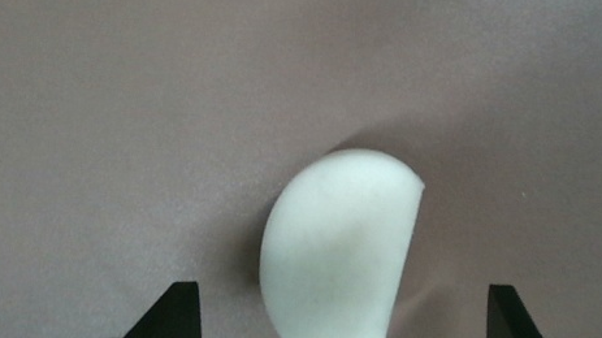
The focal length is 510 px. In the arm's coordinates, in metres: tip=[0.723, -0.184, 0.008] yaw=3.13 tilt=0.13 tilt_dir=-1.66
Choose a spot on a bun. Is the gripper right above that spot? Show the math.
Bun: pixel (338, 258)
Where the gripper would land: (343, 315)
Offset right in the image ≈ 0.000 m
Offset up in the image ≈ 0.023 m
Image right, in the arm's axes = (cos(yaw), sin(yaw)) = (cos(3.13), sin(3.13)) = (-1.000, 0.012)
Image up, in the arm's axes = (-sin(yaw), cos(yaw)) = (-0.012, -1.000)
Move = offset right × image right + offset up × image up = 0.000 × (-1.000, 0.012) + 0.023 × (-0.012, -1.000) = (0.000, -0.023) m
New position = tip + move = (0.723, -0.184) + (0.000, -0.023) = (0.723, -0.207) m
Distance to move = √(0.000² + (-0.023)²) = 0.023 m
Lined up (within 0.02 m)? 0.023 ≥ 0.02, so no
